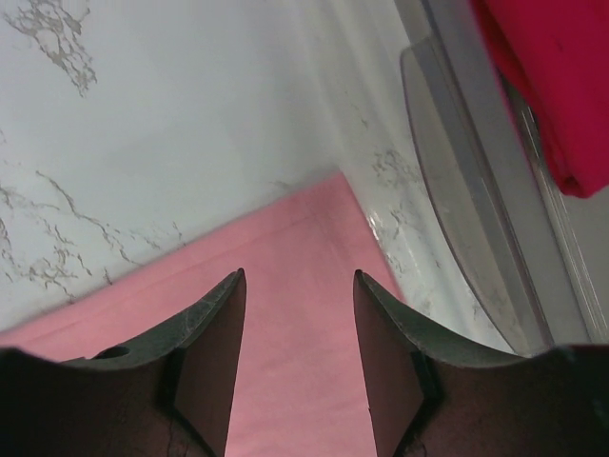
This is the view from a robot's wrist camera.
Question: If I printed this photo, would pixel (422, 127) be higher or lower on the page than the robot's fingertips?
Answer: higher

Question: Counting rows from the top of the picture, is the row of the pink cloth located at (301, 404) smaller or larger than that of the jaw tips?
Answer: larger

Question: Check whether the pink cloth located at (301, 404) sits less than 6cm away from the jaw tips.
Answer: no

